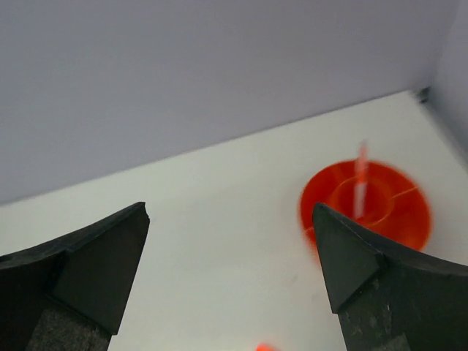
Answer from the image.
end effector to the round orange tub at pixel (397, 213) axial:
99 mm
required lateral move for the round orange tub:
Right
